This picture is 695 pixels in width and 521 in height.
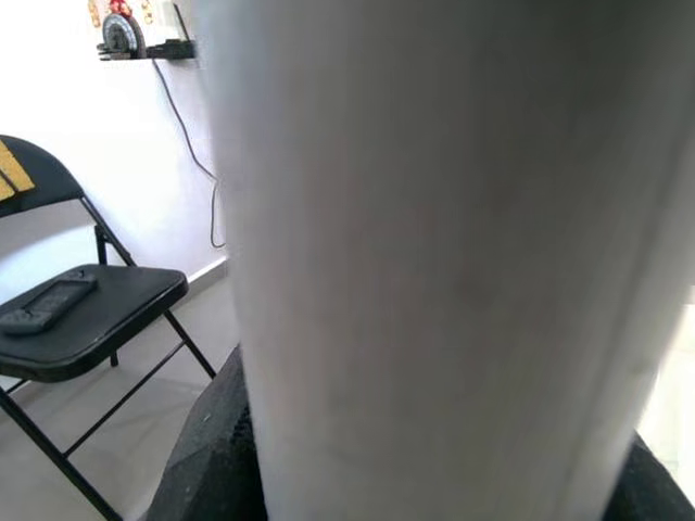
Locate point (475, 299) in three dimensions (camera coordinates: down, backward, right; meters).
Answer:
(0.005, -0.048, 0.014)

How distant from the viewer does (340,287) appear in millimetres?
50

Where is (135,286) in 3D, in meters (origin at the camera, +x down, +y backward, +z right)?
(0.066, -0.935, -0.450)

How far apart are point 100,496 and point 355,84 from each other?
1.103m

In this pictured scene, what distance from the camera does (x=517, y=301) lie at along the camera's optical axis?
4.8 centimetres

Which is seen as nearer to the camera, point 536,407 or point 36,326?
point 536,407

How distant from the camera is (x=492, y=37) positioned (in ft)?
0.128

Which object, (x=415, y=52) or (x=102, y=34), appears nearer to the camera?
(x=415, y=52)

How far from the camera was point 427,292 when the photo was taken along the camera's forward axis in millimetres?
48

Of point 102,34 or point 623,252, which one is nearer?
point 623,252

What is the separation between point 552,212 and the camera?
44 mm

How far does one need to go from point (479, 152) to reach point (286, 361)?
0.034 metres

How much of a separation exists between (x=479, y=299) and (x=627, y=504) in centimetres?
4.0

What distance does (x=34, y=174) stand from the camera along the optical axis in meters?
0.902

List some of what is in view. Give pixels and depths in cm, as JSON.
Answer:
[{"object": "leg", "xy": [434, 262], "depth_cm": 4.7}, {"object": "black folding chair", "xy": [75, 316], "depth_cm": 84.5}]

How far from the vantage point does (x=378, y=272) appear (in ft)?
0.159

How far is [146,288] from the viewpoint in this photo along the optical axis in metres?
0.934

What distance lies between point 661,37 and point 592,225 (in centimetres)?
1.8
